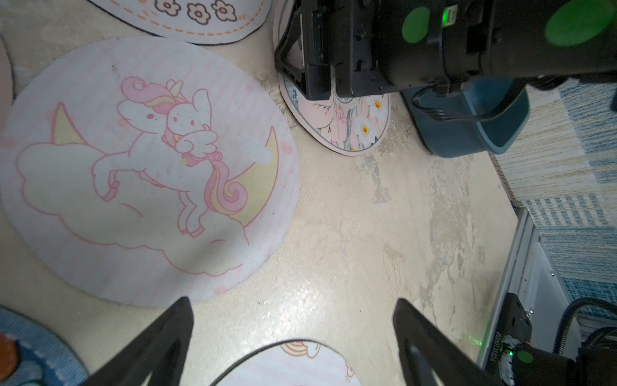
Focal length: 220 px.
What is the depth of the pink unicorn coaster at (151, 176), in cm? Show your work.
Physical size: about 16.8 cm
Edge pixels: (149, 37), (149, 305)
Apparent size = 305 - 37 = 268 px
Depth = focal length * physical size / apparent size = 220 * 16.8 / 268 = 13.8 cm
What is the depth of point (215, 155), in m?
0.162
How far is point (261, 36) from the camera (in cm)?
20.2
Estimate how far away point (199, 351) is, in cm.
13.6
